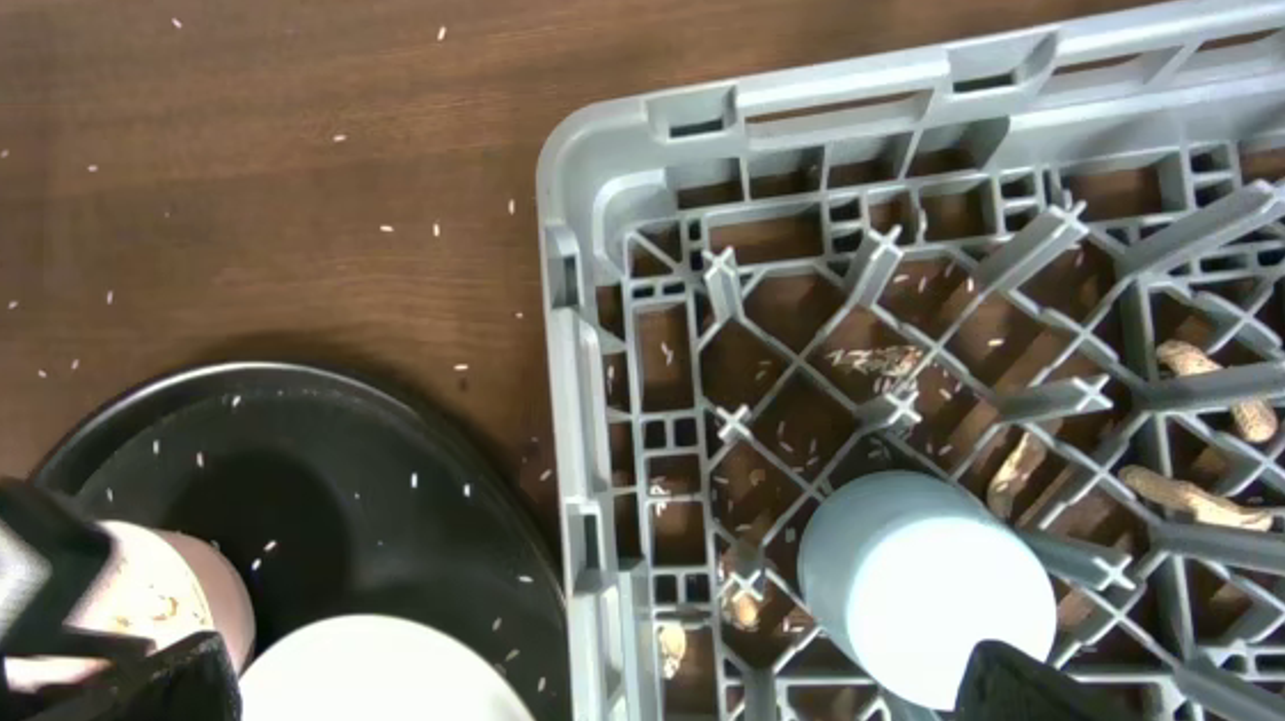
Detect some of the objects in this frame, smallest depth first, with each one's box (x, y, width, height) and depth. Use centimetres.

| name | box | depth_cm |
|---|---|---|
| light blue cup | [797, 472, 259, 240] | 21.1 |
| peanut | [1120, 465, 154, 66] | 26.9 |
| peanut | [1154, 341, 124, 103] | 26.9 |
| peanut | [985, 430, 62, 90] | 29.9 |
| peanut | [722, 591, 38, 41] | 32.2 |
| peanut | [657, 625, 30, 55] | 32.6 |

